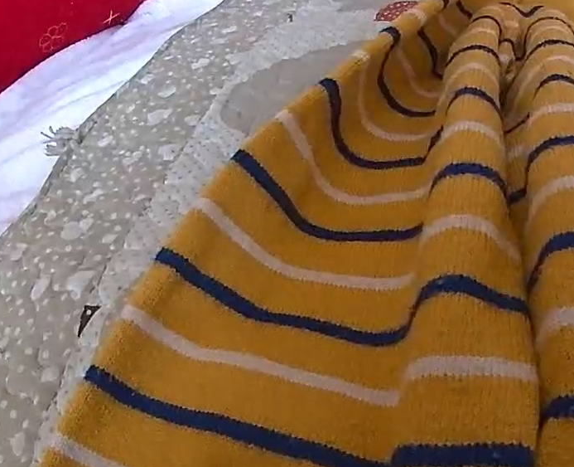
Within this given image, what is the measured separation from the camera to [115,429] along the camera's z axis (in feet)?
0.416

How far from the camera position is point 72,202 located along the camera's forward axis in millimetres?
257

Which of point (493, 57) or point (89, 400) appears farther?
point (493, 57)

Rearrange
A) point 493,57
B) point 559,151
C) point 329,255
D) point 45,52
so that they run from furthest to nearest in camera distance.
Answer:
point 45,52
point 493,57
point 329,255
point 559,151

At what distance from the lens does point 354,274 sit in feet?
0.516

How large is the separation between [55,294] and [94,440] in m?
0.095

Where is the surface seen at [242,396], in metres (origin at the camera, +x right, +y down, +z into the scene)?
(-0.013, 0.043, 0.133)

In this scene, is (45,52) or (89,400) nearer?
(89,400)

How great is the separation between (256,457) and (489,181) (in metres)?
0.099

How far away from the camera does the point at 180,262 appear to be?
152mm

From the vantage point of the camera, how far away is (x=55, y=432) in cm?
12.3

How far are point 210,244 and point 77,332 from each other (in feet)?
0.226

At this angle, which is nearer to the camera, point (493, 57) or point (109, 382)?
point (109, 382)

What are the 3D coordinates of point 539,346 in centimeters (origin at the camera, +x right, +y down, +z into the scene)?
(5.5, 2.4, 10.0)

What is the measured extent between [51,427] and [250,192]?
103 mm

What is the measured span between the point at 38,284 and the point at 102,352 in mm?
95

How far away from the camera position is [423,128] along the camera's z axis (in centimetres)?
20.5

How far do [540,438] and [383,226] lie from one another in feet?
0.313

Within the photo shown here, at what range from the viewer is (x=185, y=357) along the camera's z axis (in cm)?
14.3

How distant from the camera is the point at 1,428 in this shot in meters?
0.159

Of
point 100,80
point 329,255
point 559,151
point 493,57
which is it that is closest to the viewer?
point 559,151

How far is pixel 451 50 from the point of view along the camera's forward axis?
0.688ft

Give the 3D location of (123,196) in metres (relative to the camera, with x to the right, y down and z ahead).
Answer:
(-0.082, -0.021, 0.244)
